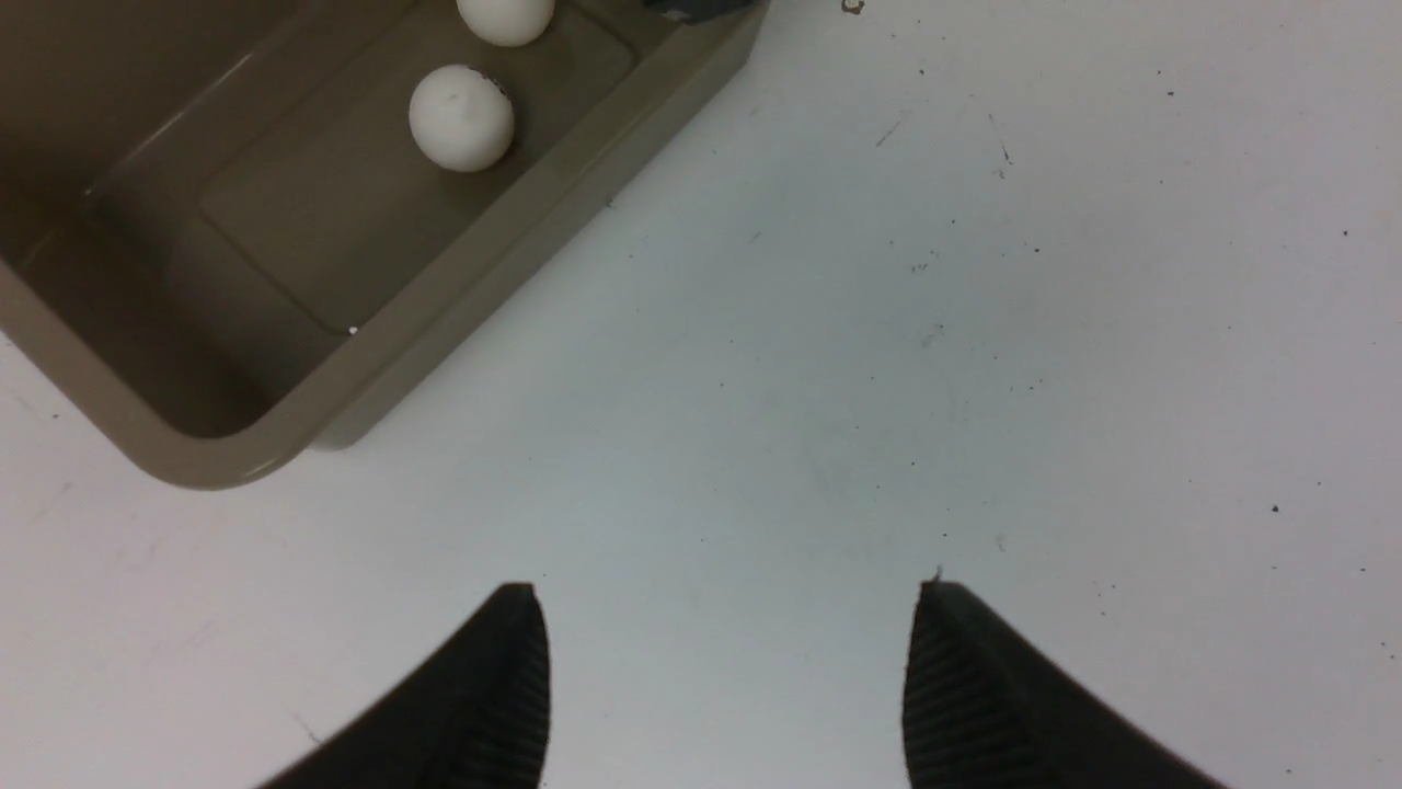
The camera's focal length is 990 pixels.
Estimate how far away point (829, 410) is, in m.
0.38
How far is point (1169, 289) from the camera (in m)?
0.39
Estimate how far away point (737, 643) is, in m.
0.35
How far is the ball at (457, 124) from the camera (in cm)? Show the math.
Actual size ≈ 3.9 cm
Endpoints: (435, 163), (486, 76)
Apparent size = sqrt((486 - 435)^2 + (163 - 76)^2) = 101 px
Depth = focal length * actual size / apparent size = 990 * 3.9 / 101 = 38.2 cm
